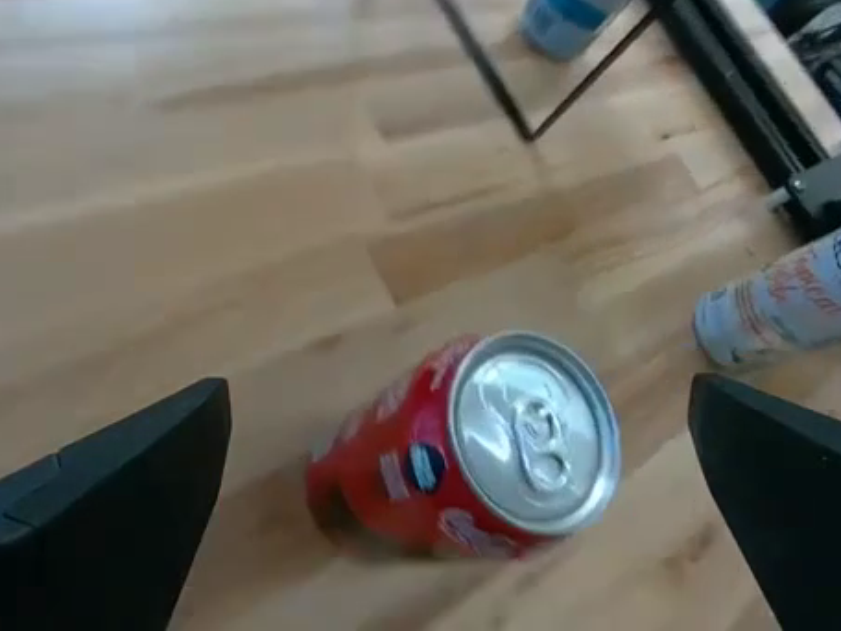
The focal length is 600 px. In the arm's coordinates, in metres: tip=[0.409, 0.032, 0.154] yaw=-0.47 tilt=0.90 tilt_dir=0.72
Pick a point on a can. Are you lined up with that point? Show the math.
Can: at (463, 471)
Where the gripper would land, going straight down: (259, 513)
Error right in the image ≈ 0.024 m
Error up in the image ≈ -0.003 m
Image right, in the arm's axes = (cos(yaw), sin(yaw)) = (cos(-0.47), sin(-0.47)) = (0.892, -0.453)
Image up, in the arm's axes = (-sin(yaw), cos(yaw)) = (0.453, 0.892)
Move = error right × image right + error up × image up = 0.024 × (0.892, -0.453) + (-0.003) × (0.453, 0.892) = (0.020, -0.014) m
Target = tip + move = (0.409, 0.032) + (0.020, -0.014) = (0.429, 0.018) m
Length of the move = √(0.020² + (-0.014)²) = 0.024 m
Lined up (within 0.02 m)? 0.024 ≥ 0.02, so no
